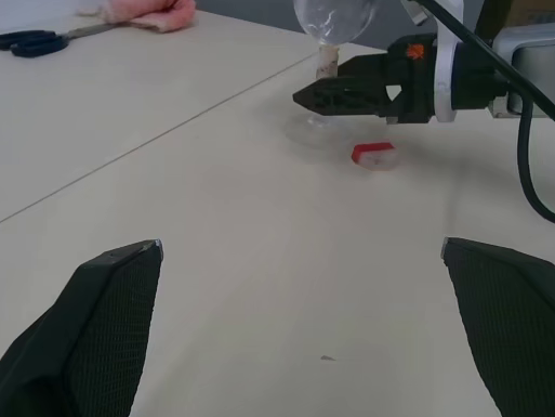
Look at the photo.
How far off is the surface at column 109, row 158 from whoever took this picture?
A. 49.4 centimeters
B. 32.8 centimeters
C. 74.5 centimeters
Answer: B
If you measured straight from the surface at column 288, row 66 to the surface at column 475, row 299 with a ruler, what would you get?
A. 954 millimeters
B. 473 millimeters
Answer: B
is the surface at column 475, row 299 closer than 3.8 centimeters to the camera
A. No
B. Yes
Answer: A
